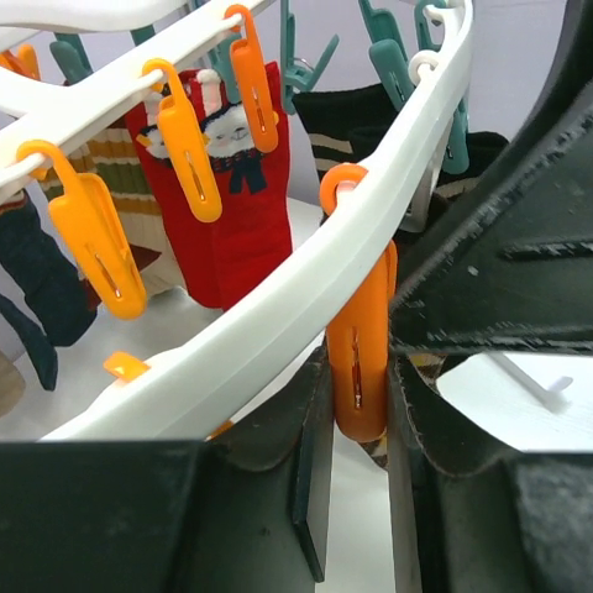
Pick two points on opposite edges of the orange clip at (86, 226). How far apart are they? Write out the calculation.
Actual span ≈ 1.9 cm
Edge pixels: (64, 239), (115, 210)
Span in the image = √((115 - 64)² + (239 - 210)²) = 59 px
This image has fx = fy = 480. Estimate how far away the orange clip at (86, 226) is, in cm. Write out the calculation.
Distance = focal length · actual span / span in the image = 480 · 1.9 / 59 = 15.5 cm
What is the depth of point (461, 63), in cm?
15.3
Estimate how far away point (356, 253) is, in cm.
10.5
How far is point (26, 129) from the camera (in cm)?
15.3
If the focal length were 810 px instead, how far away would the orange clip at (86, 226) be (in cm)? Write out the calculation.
Distance = focal length · actual span / span in the image = 810 · 1.9 / 59 = 26.1 cm
